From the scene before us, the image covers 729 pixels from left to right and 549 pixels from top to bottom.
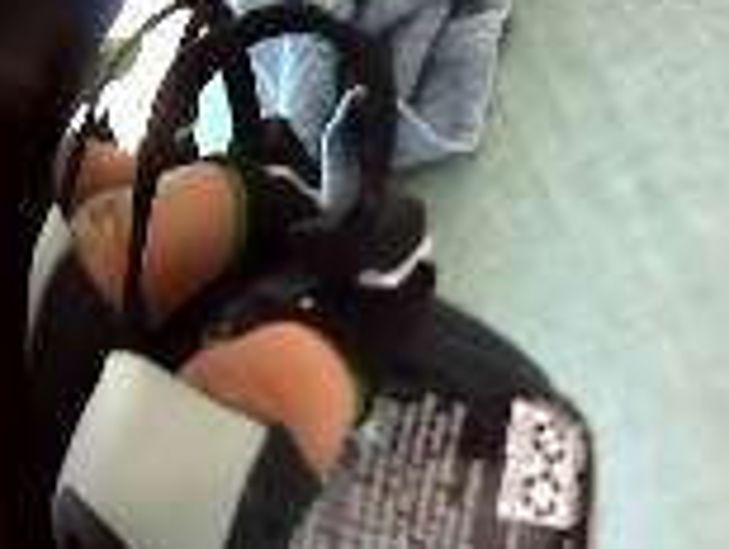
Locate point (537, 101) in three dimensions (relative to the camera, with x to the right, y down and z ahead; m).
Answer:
(0.065, -0.077, 0.151)

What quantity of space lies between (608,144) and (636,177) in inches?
0.73

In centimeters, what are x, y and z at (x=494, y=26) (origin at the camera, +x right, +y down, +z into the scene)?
(4.0, -11.0, 15.1)

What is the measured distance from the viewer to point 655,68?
107 millimetres

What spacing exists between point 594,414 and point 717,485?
0.233 ft

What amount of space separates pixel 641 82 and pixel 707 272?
0.082 metres

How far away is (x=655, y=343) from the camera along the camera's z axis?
0.394 ft

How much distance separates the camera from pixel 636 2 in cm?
11.0

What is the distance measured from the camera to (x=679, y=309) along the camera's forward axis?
11.1 cm

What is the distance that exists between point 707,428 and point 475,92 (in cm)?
18.6

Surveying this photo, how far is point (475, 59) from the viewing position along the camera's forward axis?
0.531 feet

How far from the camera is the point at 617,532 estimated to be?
0.154 m

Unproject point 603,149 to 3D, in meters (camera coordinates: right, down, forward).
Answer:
(0.087, -0.052, 0.128)

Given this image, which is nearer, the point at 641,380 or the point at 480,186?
the point at 641,380

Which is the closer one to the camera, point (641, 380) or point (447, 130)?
point (641, 380)

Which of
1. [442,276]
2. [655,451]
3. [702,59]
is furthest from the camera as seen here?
[442,276]

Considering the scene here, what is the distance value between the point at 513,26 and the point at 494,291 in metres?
0.129

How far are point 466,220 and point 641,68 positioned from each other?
0.106 meters

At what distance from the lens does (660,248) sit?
0.114m

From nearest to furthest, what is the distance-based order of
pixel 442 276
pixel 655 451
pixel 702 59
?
1. pixel 702 59
2. pixel 655 451
3. pixel 442 276

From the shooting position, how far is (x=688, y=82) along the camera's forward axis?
0.098 m

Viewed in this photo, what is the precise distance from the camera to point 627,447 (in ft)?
0.459
